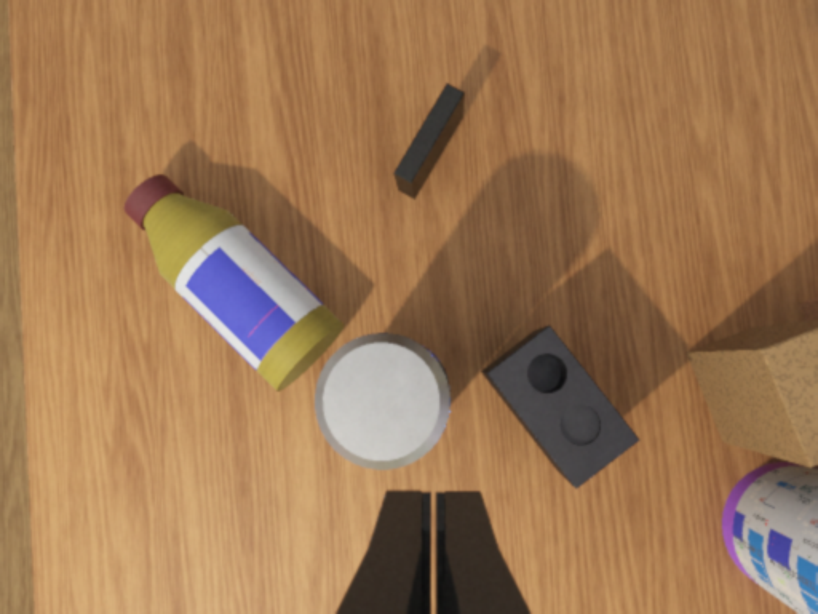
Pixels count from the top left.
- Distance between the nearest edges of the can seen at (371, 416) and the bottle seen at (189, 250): 1.9 centimetres
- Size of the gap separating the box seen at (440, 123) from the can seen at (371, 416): 8.1 centimetres
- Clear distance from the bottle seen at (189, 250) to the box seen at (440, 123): 7.5 centimetres
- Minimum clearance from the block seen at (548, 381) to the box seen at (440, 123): 10.0 centimetres
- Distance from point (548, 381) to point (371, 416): 12.1 centimetres
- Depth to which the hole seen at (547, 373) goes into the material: 2.1 centimetres
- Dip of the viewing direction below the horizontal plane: 85 deg
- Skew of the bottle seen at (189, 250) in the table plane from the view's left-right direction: 44 deg
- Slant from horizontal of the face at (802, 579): 90 deg
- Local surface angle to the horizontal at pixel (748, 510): 90 deg
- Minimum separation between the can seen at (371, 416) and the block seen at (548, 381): 1.9 centimetres
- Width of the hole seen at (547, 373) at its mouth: 1.9 centimetres
